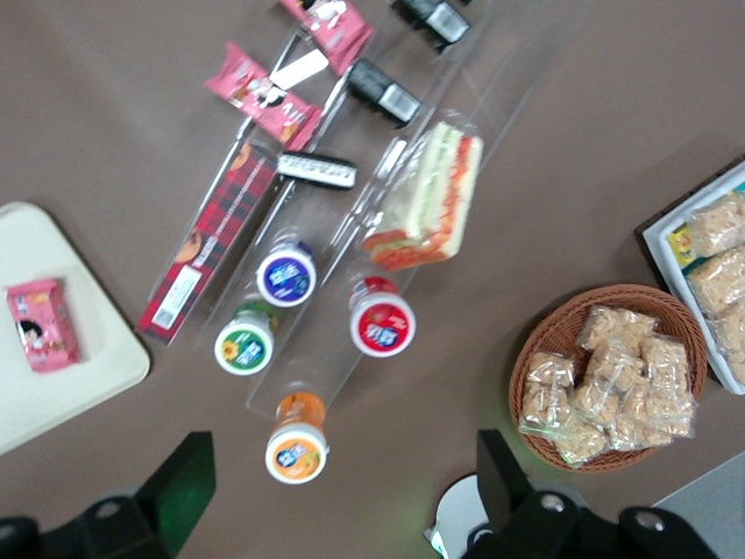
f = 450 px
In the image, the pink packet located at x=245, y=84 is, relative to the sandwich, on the left.
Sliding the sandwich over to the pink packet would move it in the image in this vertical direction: up.
